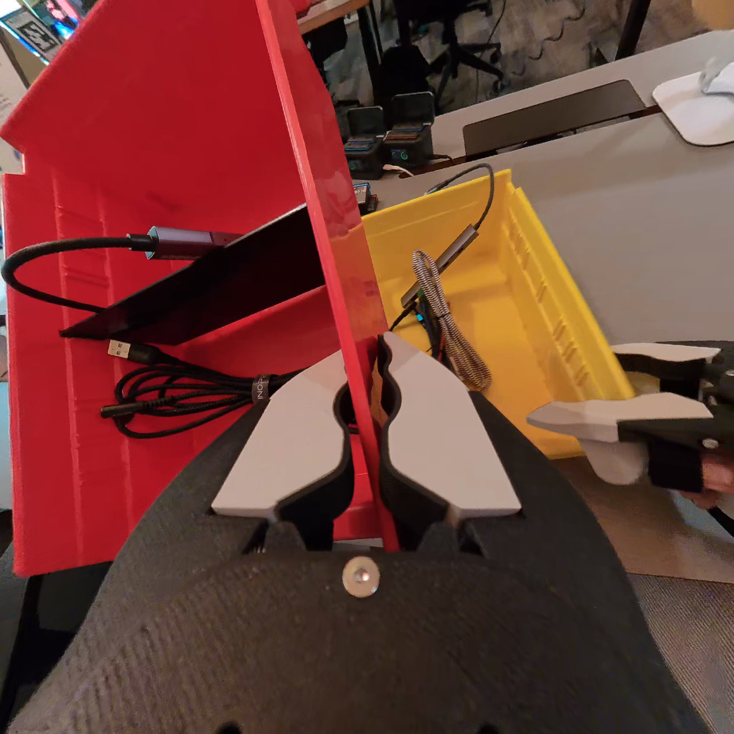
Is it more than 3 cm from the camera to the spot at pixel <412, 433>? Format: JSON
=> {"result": true}
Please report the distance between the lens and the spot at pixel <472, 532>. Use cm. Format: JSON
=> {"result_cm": 6.0}
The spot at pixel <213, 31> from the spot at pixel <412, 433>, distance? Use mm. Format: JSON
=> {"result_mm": 252}
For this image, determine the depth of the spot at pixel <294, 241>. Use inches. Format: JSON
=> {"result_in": 6.3}
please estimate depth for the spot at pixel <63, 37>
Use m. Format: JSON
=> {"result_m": 2.067}
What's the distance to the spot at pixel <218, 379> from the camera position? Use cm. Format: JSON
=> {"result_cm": 21.8}
